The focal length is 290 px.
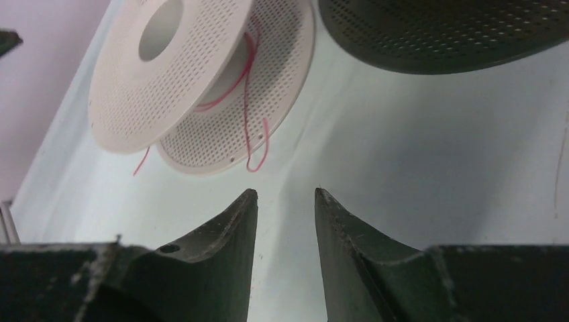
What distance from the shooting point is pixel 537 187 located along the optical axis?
11.9 cm

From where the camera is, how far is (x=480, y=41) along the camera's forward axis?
0.144 metres

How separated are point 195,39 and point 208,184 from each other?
11.0 centimetres

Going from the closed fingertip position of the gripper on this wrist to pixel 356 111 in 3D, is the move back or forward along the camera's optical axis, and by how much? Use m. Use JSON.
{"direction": "forward", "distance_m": 0.028}

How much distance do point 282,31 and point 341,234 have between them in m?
0.199

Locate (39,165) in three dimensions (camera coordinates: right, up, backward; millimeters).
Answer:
(-430, -5, -495)

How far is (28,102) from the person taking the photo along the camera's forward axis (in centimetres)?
53.4

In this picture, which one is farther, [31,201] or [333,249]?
[31,201]

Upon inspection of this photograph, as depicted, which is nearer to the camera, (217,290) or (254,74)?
(217,290)

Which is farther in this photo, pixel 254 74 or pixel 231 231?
pixel 254 74

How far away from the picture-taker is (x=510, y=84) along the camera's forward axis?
0.442 ft

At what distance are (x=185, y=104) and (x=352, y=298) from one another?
140 mm

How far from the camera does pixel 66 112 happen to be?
0.492 m

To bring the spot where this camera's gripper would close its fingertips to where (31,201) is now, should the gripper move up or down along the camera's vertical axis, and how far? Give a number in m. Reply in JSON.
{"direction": "down", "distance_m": 0.047}

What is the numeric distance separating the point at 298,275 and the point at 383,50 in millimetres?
144

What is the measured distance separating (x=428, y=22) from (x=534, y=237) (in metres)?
0.121

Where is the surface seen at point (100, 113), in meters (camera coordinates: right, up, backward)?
(-0.150, 0.039, -0.231)

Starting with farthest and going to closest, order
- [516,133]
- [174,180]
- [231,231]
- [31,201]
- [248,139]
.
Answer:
[31,201]
[174,180]
[248,139]
[516,133]
[231,231]

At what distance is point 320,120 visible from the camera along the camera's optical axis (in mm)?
191

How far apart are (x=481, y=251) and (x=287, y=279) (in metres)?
0.151

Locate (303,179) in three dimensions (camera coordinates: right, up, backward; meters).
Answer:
(0.011, -0.011, -0.185)

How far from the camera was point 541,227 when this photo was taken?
0.115m

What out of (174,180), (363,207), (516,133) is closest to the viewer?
(516,133)

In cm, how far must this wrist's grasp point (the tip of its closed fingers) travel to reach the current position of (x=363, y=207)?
4.4

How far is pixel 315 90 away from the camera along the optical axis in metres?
0.200

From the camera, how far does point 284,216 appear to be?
0.185 metres

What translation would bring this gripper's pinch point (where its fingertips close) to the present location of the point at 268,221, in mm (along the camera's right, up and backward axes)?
(-11, -22, -41)
